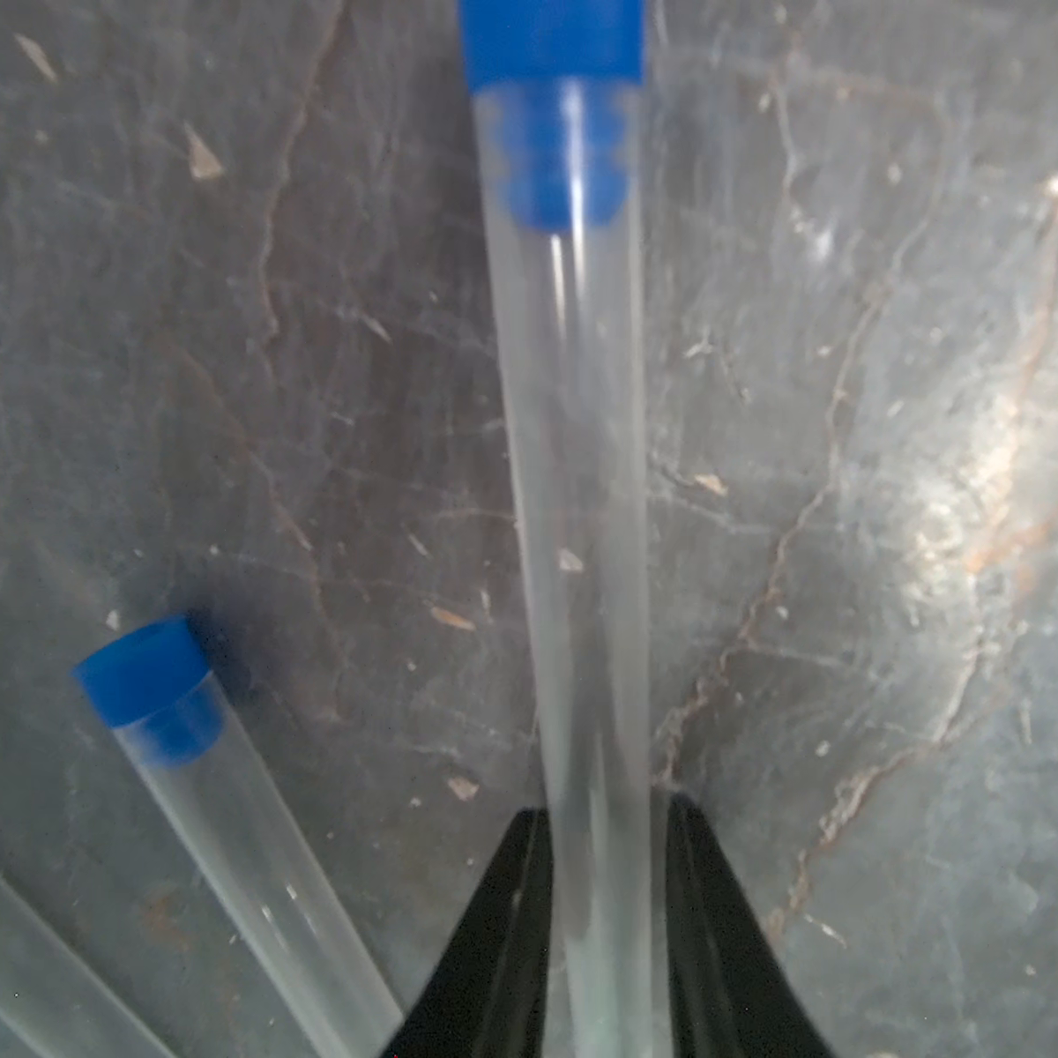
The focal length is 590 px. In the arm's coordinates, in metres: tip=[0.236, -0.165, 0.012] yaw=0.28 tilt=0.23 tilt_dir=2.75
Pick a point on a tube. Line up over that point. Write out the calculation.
Tube: at (10, 972)
Where the gripper would land: (605, 848)
Offset right in the picture: about -0.148 m
Offset up in the picture: about -0.066 m
Picture right, in the arm's axes = (cos(yaw), sin(yaw)) = (cos(0.28), sin(0.28)) = (0.961, 0.276)
Picture up, in the arm's axes = (-sin(yaw), cos(yaw)) = (-0.276, 0.961)
Move = offset right * picture right + offset up * picture up = -0.148 * (0.961, 0.276) + (-0.066) * (-0.276, 0.961) = (-0.124, -0.104) m
New position = tip + move = (0.236, -0.165) + (-0.124, -0.104) = (0.112, -0.269) m
Distance to move = sqrt((-0.124)^2 + (-0.104)^2) = 0.162 m
Lined up before the move (within 0.02 m)? 0.162 >= 0.02, so no
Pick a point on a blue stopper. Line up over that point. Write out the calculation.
Blue stopper: at (139, 677)
Where the gripper would land: (605, 848)
Offset right in the picture: about -0.074 m
Offset up in the picture: about 0.025 m
Picture right, in the arm's axes = (cos(yaw), sin(yaw)) = (cos(0.28), sin(0.28)) = (0.961, 0.276)
Picture up, in the arm's axes = (-sin(yaw), cos(yaw)) = (-0.276, 0.961)
Move = offset right * picture right + offset up * picture up = -0.074 * (0.961, 0.276) + 0.025 * (-0.276, 0.961) = (-0.078, 0.004) m
New position = tip + move = (0.236, -0.165) + (-0.078, 0.004) = (0.158, -0.161) m
Distance to move = sqrt((-0.078)^2 + 0.004^2) = 0.078 m
Lined up before the move (within 0.02 m)? 0.078 >= 0.02, so no
